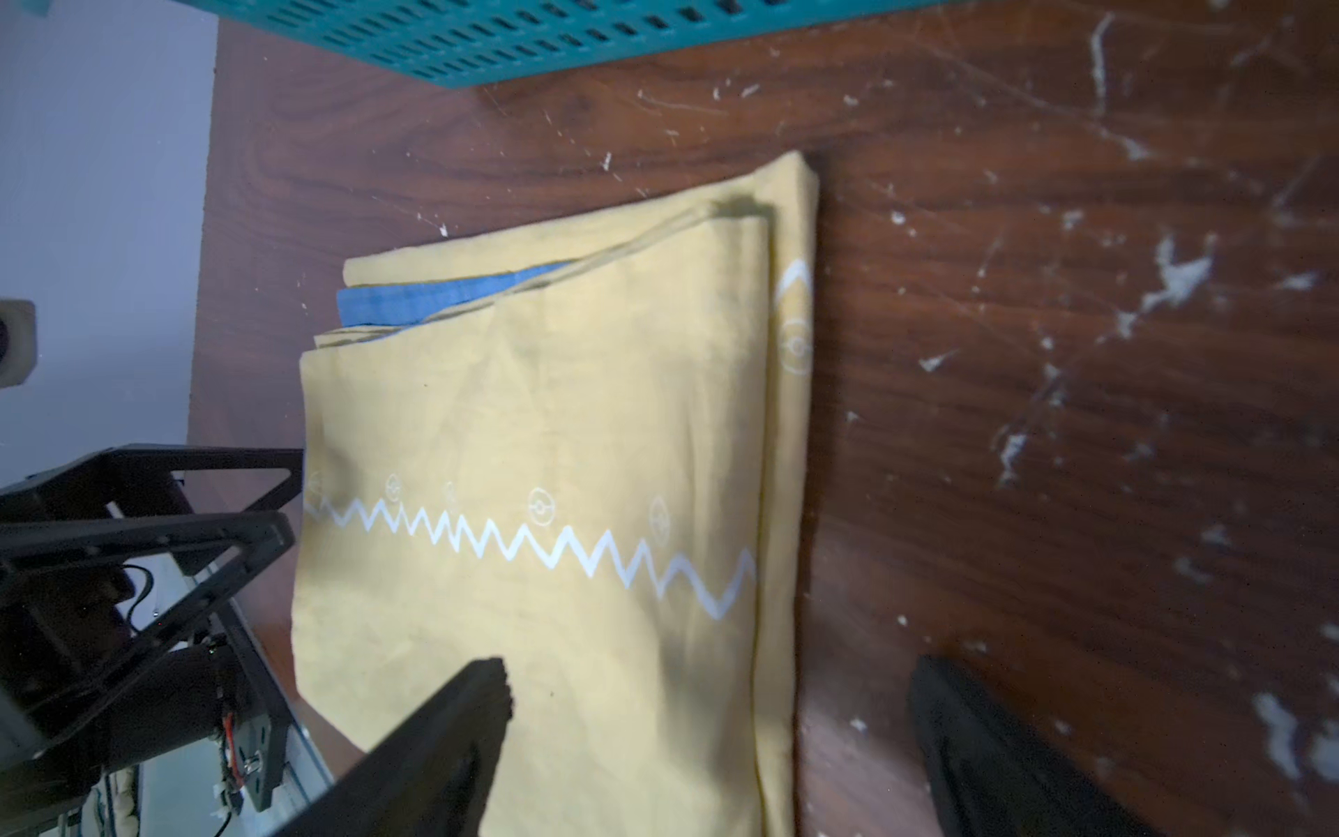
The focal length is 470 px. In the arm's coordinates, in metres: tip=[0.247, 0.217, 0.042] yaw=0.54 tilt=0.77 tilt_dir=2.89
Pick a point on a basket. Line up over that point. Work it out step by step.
Basket: pixel (448, 42)
Spot straight below the gripper: (729, 649)
Gap right in the image ≈ -0.097 m
Gap up in the image ≈ 0.172 m
Image right, in the arm's axes = (cos(yaw), sin(yaw)) = (cos(0.54), sin(0.54)) = (0.858, 0.514)
Image up, in the arm's axes = (-sin(yaw), cos(yaw)) = (-0.514, 0.858)
Move = gap right · image right + gap up · image up = -0.097 · (0.858, 0.514) + 0.172 · (-0.514, 0.858) = (-0.172, 0.098) m
Target = tip + move = (0.247, 0.217) + (-0.172, 0.098) = (0.075, 0.315) m
Length of the move = √((-0.172)² + 0.098²) = 0.198 m
Already lined up (within 0.02 m)? 0.198 ≥ 0.02, so no
